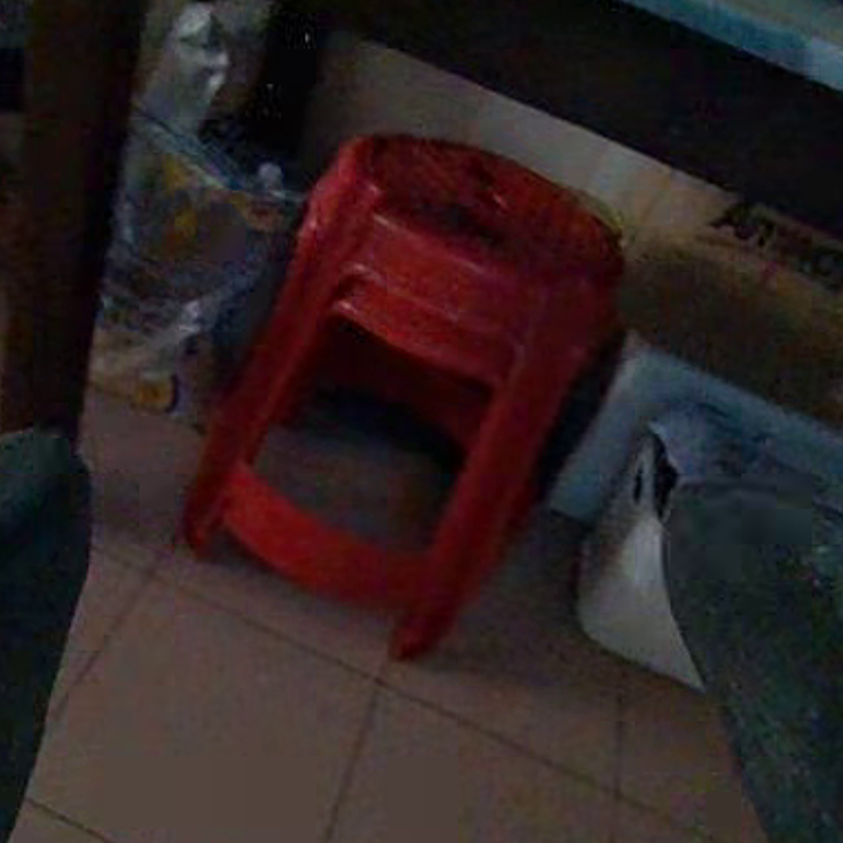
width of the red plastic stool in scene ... 10.9 inches
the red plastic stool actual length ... 18.6 inches
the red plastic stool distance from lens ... 29.5 inches
